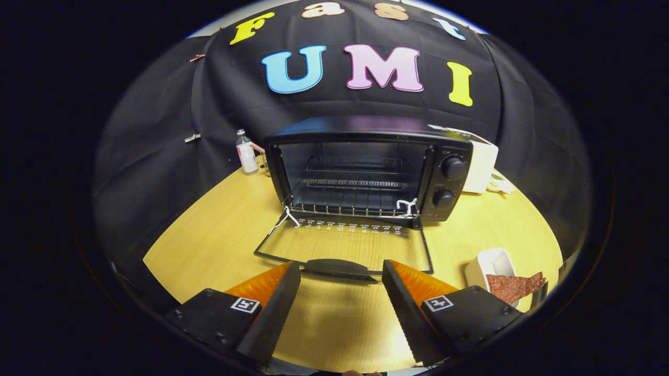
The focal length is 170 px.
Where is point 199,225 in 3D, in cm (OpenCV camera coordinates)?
(-38.9, 9.8, 34.8)

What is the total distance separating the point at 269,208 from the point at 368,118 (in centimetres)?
33.2

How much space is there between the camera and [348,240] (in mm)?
295

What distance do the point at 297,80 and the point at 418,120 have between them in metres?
0.603

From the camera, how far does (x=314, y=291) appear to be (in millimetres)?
211

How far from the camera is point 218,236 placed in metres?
0.313

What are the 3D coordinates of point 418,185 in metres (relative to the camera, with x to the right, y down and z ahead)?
(0.128, -0.018, 0.257)

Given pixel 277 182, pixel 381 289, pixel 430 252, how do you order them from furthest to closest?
1. pixel 277 182
2. pixel 430 252
3. pixel 381 289

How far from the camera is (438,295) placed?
7.3cm

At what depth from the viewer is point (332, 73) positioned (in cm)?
57.2

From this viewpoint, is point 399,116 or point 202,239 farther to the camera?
point 399,116

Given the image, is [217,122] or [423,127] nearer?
[423,127]

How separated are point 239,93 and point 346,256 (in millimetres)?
920

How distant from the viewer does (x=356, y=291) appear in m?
0.207

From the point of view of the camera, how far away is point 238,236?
1.029ft

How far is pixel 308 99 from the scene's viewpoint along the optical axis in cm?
64.9

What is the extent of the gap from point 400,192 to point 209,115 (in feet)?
3.352

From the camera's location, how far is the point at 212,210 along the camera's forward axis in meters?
0.405

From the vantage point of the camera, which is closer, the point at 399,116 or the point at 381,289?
the point at 381,289

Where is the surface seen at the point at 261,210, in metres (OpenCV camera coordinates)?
(-0.195, 0.043, 0.391)

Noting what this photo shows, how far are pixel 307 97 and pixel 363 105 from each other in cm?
25.5

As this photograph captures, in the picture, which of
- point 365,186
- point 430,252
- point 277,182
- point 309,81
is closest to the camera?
point 430,252

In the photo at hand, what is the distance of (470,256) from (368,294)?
0.198 meters
